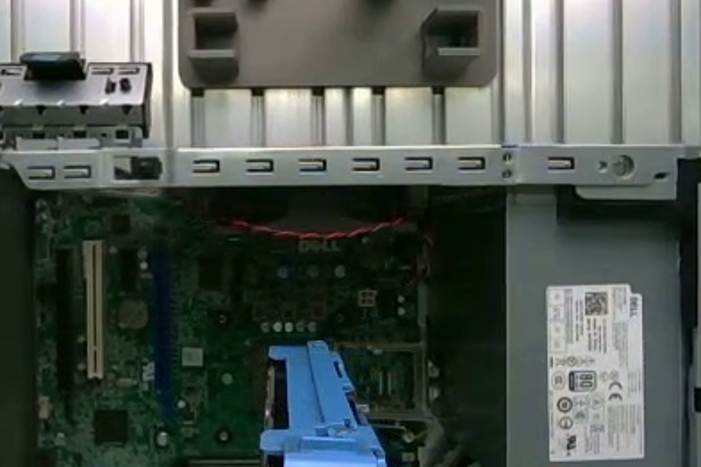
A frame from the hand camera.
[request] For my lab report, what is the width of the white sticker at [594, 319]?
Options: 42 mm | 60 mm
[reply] 42 mm
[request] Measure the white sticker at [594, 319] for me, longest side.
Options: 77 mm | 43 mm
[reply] 77 mm
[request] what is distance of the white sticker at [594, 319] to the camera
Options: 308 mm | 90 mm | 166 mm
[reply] 308 mm
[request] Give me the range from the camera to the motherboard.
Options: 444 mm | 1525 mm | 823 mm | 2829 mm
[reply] 444 mm
